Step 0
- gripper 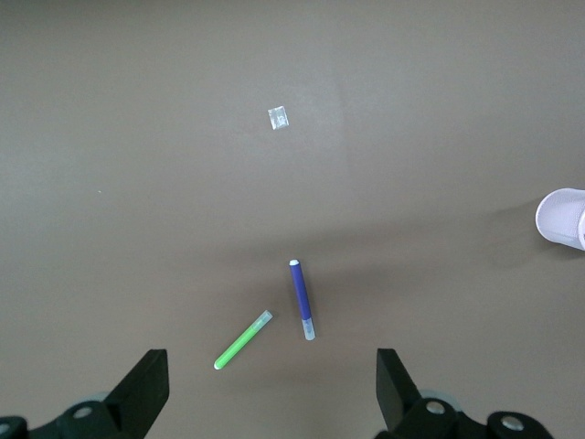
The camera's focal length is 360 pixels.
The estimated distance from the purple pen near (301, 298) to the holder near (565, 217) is 15 inches.
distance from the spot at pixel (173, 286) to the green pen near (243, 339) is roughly 6 inches
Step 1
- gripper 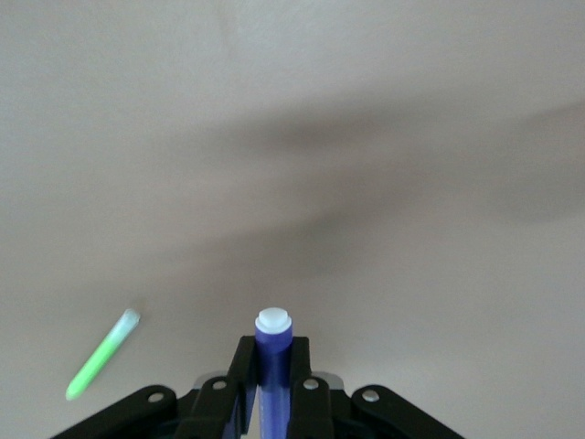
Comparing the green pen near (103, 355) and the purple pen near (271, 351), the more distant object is the green pen.
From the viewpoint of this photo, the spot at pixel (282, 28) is 9 inches away.
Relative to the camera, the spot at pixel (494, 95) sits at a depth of 10 inches.
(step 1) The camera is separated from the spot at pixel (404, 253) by 12 inches.
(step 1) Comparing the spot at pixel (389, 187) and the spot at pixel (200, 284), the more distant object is the spot at pixel (200, 284).
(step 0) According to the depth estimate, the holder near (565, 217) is 18 inches from the camera.
